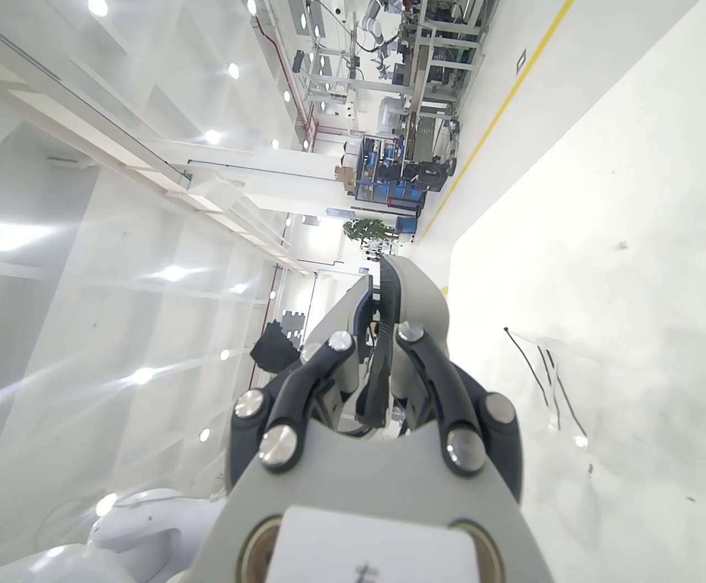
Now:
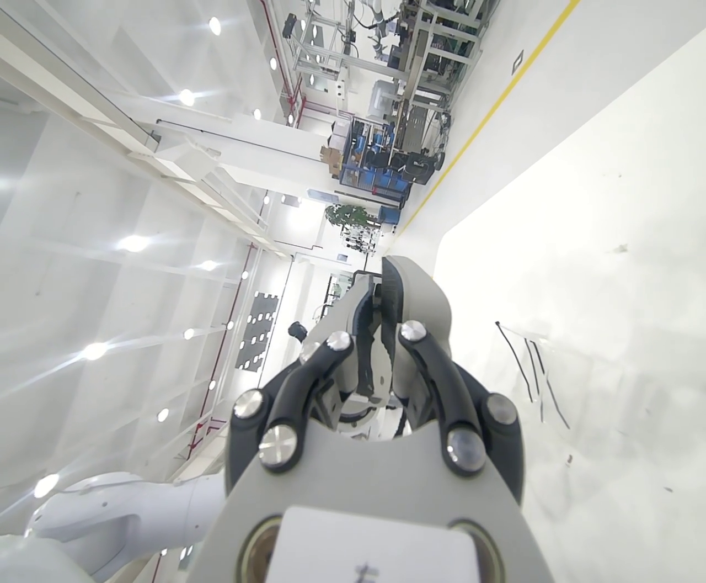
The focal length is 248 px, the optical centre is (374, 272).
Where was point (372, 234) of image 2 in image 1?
[391, 245]
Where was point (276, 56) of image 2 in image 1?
[288, 89]
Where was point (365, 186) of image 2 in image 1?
[381, 199]
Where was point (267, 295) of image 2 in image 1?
[294, 312]
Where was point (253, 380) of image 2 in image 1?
hidden
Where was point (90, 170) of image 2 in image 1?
[134, 211]
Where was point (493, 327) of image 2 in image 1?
[502, 334]
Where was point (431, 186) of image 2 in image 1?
[445, 192]
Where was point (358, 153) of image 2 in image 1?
[370, 168]
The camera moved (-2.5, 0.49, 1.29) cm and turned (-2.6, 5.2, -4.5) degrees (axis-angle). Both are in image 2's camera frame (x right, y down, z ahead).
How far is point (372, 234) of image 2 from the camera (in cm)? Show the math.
Match in image 1: (391, 245)
Lens distortion: small
With the camera's turn undone = (391, 245) rotated by (2.6, -5.2, 4.5) degrees = (371, 234)
Shift in x = 371 - 372 = -1 px, too small to triangulate
Depth ≈ 653.6 cm
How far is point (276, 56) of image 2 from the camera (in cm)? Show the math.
Match in image 1: (288, 89)
Lens distortion: small
With the camera's turn undone = (288, 89) rotated by (2.6, -5.2, 4.5) degrees = (275, 56)
Shift in x = 275 - 276 = -1 px, too small to triangulate
Depth ≈ 541.7 cm
